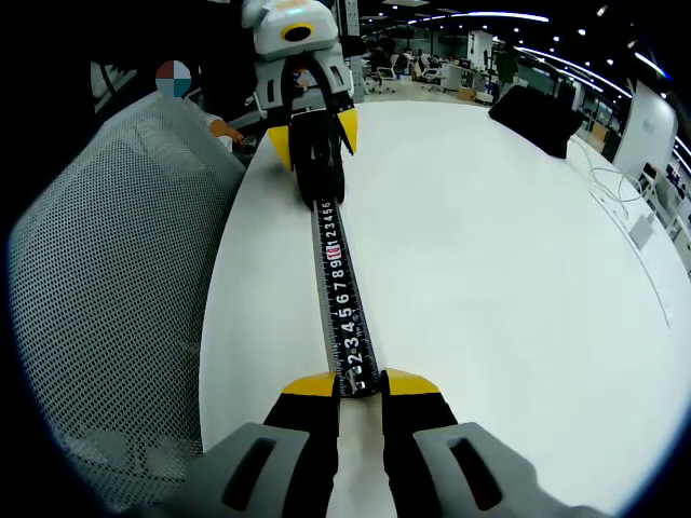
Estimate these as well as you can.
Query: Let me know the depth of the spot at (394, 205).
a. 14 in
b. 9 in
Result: b. 9 in
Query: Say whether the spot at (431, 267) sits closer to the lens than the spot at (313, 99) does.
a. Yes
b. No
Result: a. Yes
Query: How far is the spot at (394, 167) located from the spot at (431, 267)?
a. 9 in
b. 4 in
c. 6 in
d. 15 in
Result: c. 6 in
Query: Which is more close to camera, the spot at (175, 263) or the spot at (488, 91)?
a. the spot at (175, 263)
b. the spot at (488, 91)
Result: a. the spot at (175, 263)
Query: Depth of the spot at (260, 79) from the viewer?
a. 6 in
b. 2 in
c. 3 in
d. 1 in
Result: a. 6 in
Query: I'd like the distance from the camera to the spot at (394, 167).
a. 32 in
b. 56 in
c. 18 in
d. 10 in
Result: d. 10 in
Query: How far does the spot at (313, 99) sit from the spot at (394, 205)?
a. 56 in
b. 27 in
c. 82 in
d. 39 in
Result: d. 39 in
